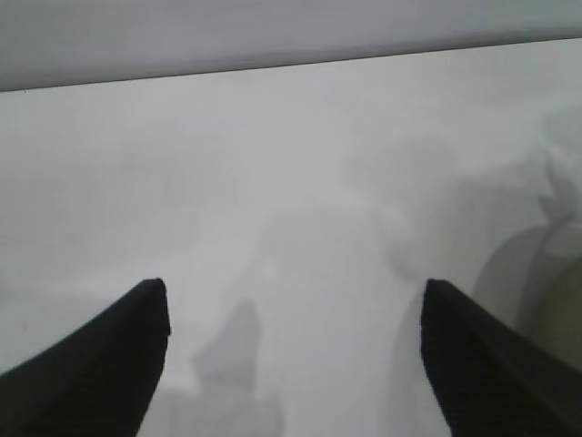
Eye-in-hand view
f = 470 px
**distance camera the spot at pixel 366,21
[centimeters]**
32.7 cm.

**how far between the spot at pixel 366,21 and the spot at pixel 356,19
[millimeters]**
10 mm.

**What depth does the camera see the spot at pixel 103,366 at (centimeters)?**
8.5 cm.

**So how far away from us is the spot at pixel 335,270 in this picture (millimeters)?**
276 mm.

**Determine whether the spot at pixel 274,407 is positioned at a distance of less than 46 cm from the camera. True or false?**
True.

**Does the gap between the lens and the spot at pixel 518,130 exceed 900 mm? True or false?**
False.

